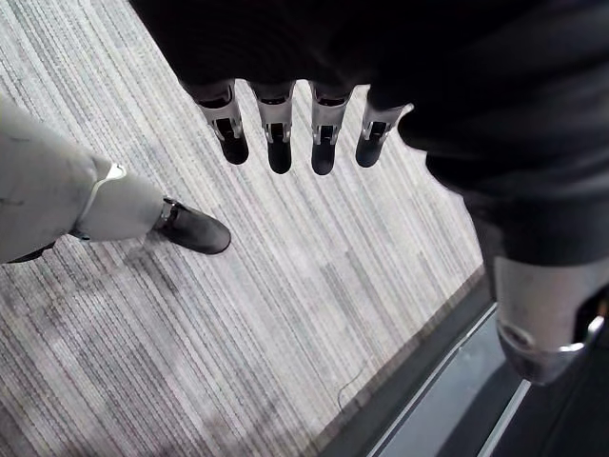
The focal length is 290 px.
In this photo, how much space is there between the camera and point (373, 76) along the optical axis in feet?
0.213

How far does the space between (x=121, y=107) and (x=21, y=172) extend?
44.6 cm

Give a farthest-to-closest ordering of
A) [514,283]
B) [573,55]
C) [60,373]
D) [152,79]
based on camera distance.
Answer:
[152,79]
[60,373]
[514,283]
[573,55]

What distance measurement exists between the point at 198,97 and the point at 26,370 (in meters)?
0.515

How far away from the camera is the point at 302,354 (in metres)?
0.562

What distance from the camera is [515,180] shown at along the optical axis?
0.062 metres

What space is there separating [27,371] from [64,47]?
50.4 centimetres

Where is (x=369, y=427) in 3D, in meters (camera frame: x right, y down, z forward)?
(0.096, 0.328, 0.507)

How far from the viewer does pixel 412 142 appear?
7.5 centimetres

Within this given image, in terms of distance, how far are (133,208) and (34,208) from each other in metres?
0.133

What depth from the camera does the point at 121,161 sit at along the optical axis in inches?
19.12

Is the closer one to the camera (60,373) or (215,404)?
(60,373)

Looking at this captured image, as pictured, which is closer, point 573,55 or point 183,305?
point 573,55

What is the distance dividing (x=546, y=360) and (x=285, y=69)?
116mm

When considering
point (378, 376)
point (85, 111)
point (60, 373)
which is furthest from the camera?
point (378, 376)

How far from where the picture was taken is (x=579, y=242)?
0.065 metres

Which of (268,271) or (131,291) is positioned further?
(268,271)

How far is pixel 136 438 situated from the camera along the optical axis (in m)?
0.434

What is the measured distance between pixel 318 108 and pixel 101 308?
18.92 inches

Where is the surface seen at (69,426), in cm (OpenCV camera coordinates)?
(-34.4, 26.5, 40.5)

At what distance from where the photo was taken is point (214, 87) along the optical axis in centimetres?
9.4

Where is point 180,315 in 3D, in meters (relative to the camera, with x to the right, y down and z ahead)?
(-0.223, 0.130, 0.487)

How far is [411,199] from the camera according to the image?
2.455 feet
